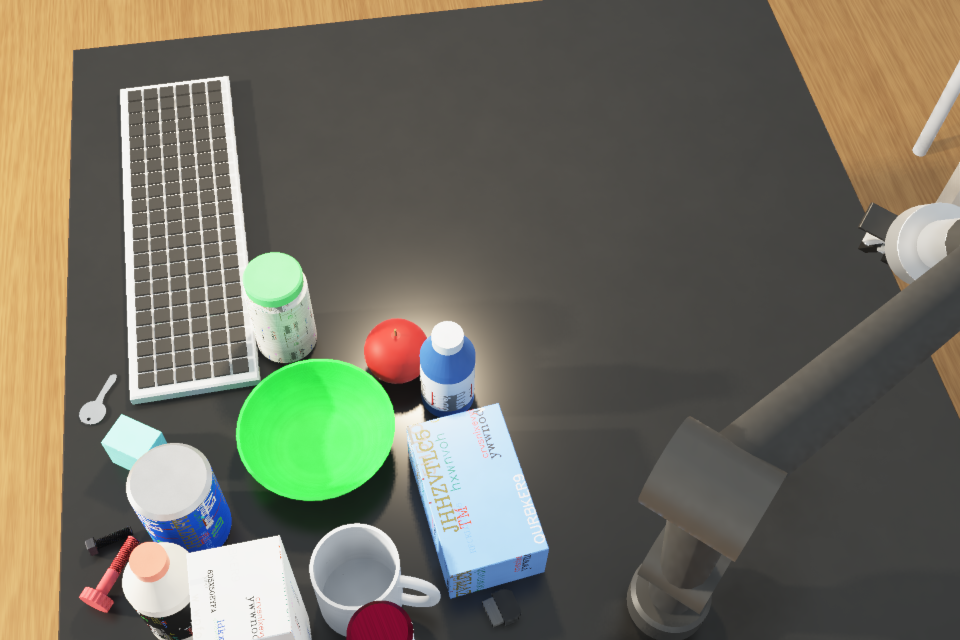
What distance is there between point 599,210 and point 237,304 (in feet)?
1.39

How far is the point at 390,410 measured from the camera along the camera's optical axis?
42.43 inches

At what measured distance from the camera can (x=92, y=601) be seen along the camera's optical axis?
98.5cm

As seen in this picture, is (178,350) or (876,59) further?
(876,59)

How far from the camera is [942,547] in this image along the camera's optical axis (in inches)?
41.70

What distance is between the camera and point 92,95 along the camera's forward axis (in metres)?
1.35

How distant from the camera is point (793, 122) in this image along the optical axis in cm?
135.0

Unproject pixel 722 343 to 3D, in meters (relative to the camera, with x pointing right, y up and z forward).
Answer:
(0.259, -0.025, 1.177)

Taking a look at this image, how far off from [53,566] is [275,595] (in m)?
1.10

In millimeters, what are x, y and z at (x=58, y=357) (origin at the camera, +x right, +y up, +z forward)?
(-752, -67, 1966)

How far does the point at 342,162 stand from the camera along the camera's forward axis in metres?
1.30

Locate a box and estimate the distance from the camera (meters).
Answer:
(476, 500), 1.008 meters

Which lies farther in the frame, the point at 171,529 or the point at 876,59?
the point at 876,59

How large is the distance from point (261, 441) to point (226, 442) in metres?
0.04

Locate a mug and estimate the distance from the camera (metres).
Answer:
(361, 574), 1.028 metres

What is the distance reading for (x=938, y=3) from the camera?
2.52 metres

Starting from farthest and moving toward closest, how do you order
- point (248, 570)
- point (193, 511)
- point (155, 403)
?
point (155, 403)
point (193, 511)
point (248, 570)

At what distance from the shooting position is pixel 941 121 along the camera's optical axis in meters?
2.18

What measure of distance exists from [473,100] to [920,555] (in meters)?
0.72
